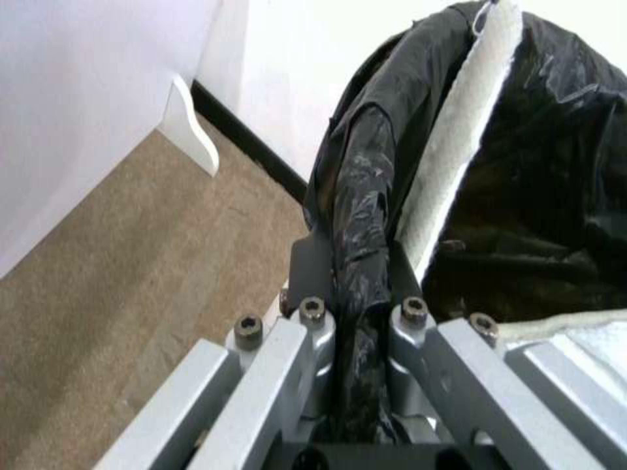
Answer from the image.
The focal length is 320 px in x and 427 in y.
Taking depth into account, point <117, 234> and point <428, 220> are 21.4 in apart.
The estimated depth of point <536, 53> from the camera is 6.1 in.
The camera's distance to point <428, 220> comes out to 5.6 in.
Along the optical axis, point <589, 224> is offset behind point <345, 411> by 3.5 in.
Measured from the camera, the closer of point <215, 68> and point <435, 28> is point <435, 28>.
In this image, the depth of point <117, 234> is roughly 20.9 in.
